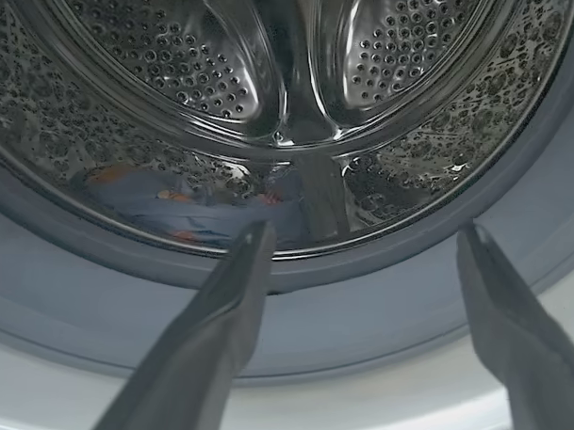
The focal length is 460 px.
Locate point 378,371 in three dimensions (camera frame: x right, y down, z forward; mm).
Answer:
(49, 85, 251)

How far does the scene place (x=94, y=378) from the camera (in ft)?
0.860

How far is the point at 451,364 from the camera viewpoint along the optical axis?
0.248 meters

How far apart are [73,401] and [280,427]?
11.3 centimetres

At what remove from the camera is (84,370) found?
0.856ft

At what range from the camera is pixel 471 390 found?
0.263 meters

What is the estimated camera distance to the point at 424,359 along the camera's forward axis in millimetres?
244

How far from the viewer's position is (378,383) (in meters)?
0.261

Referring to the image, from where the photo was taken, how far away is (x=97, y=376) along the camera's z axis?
262mm

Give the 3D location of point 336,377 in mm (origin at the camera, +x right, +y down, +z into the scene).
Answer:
(28, 88, 255)

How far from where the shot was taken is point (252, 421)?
0.943ft

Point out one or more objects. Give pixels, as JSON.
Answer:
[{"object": "steel drum", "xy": [156, 45]}]
